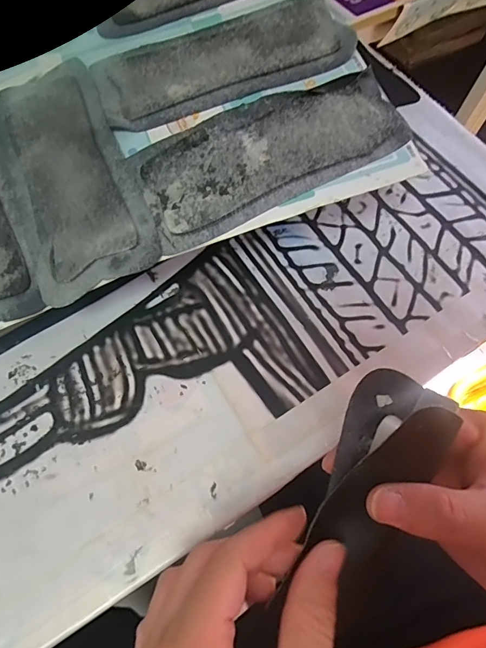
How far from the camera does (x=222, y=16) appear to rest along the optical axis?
15.73 inches

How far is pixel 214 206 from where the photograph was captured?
31.0 centimetres

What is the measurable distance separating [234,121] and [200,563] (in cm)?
31.1

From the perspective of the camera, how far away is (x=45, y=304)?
307mm

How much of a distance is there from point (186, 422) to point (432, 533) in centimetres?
18.0

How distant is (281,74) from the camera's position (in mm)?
362

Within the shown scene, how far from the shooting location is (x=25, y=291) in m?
0.31

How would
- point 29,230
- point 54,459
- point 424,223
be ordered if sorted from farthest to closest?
point 424,223 → point 29,230 → point 54,459

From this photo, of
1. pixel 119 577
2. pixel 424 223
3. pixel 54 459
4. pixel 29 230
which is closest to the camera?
pixel 119 577

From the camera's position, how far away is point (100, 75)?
0.38 metres

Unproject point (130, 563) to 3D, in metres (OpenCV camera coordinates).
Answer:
(-0.073, 0.155, 0.271)

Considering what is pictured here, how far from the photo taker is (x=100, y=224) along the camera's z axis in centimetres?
31.4

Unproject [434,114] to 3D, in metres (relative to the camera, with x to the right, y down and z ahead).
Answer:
(0.224, -0.246, 0.485)

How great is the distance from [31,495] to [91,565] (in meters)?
0.06

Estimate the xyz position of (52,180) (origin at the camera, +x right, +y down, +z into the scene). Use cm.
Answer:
(-15.7, -11.8, 33.9)

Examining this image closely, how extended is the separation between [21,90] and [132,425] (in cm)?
32.9

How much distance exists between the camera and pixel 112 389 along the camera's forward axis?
0.32 m

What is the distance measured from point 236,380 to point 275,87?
0.25 meters

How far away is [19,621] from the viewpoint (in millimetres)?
257

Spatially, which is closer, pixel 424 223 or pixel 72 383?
pixel 72 383

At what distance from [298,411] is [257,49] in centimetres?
32.0

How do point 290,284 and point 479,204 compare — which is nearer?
point 290,284

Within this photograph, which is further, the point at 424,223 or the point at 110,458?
the point at 424,223
